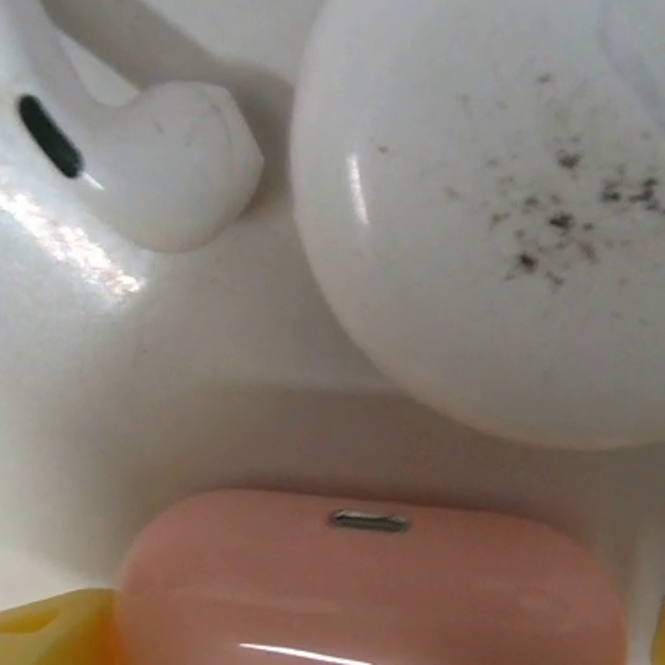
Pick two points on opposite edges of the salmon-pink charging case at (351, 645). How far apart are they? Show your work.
True span ≈ 5.5 cm
Edges: (122, 645), (625, 645)
Span in the image = 625 − 122 = 503 px
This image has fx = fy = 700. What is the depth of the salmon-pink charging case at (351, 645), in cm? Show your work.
Depth = focal length × true span / span in the image = 700 × 5.5 / 503 = 7.7 cm
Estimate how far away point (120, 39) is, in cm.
6.6
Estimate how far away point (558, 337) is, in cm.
5.4
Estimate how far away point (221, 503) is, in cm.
8.0
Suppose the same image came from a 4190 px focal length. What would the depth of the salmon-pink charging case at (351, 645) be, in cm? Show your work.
Depth = focal length × true span / span in the image = 4190 × 5.5 / 503 = 45.8 cm
